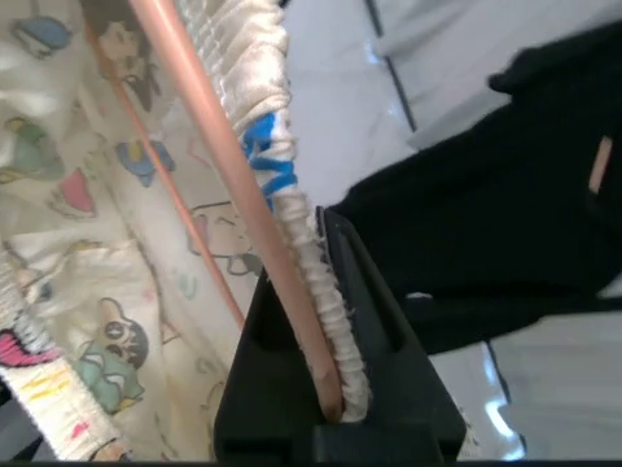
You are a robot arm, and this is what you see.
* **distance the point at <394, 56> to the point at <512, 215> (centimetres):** 132.2
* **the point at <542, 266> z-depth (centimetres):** 43.0
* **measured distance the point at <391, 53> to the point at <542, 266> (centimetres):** 141.0
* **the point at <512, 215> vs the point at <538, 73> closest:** point at <512, 215>
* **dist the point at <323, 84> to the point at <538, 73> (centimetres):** 96.5
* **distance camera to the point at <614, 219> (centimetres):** 40.2
